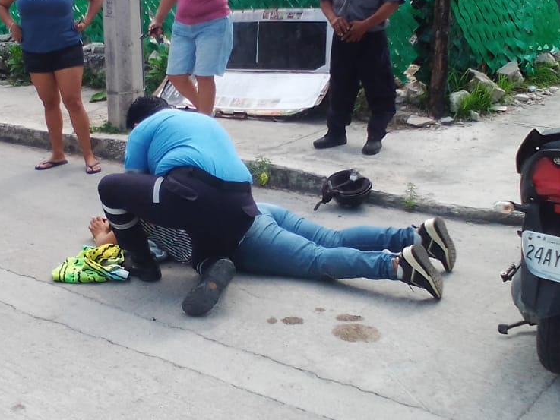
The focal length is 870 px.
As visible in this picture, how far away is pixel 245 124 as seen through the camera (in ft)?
25.7

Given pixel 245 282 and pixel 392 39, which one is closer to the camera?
pixel 245 282

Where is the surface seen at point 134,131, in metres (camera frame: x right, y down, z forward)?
(-0.77, -0.41, 4.53)

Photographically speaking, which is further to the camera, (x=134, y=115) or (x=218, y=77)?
(x=218, y=77)

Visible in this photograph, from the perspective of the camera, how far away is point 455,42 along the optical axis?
7959mm

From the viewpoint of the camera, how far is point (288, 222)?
15.4 feet

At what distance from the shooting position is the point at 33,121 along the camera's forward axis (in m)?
8.30

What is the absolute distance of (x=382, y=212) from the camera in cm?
567

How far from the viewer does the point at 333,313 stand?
4152 mm

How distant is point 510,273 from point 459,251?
115 centimetres

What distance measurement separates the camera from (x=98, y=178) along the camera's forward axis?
6.70 meters

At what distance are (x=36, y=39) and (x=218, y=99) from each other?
6.96 ft

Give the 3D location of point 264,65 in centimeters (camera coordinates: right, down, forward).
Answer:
(-15, -140, 842)

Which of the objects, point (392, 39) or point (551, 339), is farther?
point (392, 39)

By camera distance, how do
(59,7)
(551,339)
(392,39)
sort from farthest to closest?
1. (392,39)
2. (59,7)
3. (551,339)

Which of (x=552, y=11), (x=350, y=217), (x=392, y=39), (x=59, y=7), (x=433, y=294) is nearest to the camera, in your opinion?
(x=433, y=294)

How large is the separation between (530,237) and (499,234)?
6.33 ft

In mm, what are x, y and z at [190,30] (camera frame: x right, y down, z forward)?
(-722, -1444, 6975)

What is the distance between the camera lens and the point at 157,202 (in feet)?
13.6

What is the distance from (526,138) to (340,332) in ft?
3.93

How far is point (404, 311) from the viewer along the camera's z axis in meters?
4.16

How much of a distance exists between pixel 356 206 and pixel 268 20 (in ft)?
10.7

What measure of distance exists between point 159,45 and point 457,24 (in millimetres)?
3322
